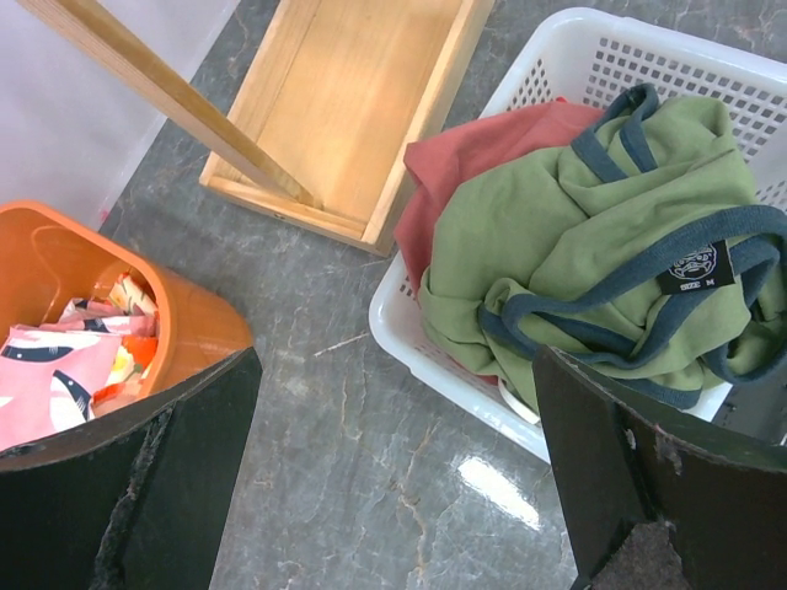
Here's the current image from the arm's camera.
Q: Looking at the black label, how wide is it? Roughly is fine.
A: approx. 21 millimetres
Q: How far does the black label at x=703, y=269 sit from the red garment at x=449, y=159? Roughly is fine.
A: approx. 191 millimetres
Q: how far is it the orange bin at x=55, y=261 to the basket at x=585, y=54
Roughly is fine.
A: approx. 600 millimetres
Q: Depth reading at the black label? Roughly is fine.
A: approx. 272 millimetres
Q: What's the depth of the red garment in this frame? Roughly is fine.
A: approx. 371 millimetres
